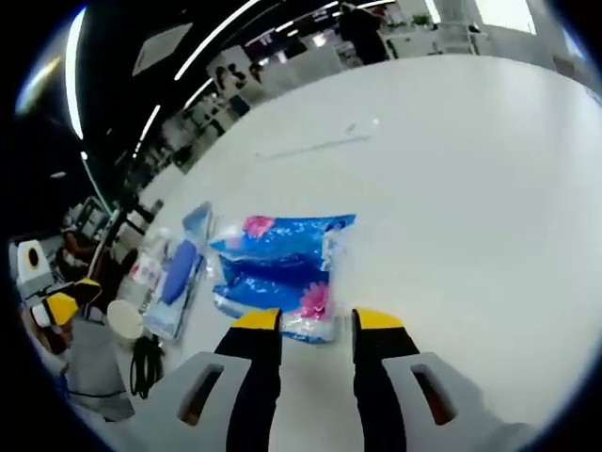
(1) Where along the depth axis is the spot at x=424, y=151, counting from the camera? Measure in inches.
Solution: I'd estimate 7.2 in.
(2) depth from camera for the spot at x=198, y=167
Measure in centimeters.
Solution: I'd say 64.8 cm.
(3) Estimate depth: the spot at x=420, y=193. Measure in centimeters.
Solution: Depth: 15.4 cm.
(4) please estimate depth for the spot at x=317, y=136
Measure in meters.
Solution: Roughly 0.312 m.
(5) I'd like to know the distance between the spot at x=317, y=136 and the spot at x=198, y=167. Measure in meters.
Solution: Around 0.557 m.
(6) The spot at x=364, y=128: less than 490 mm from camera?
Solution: Yes
